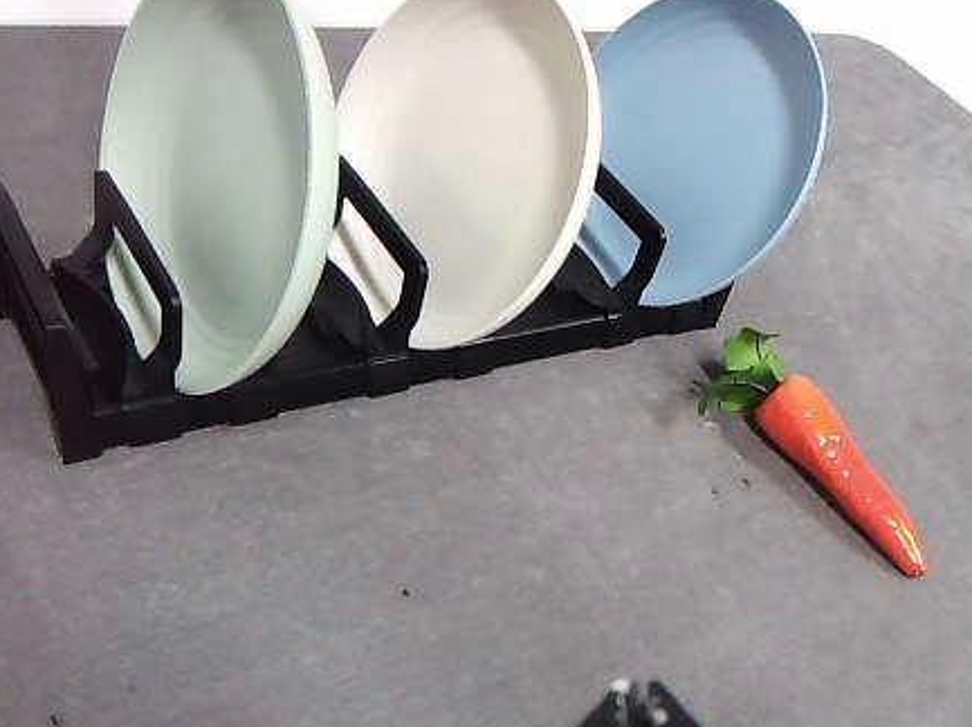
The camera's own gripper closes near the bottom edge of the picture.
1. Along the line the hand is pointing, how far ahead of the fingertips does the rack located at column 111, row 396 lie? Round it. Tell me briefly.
34 centimetres or so.
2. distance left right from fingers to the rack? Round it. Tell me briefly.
From here, 24 centimetres left.
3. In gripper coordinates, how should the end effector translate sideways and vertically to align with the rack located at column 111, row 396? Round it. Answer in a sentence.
Move 24 centimetres left and 4 centimetres down.
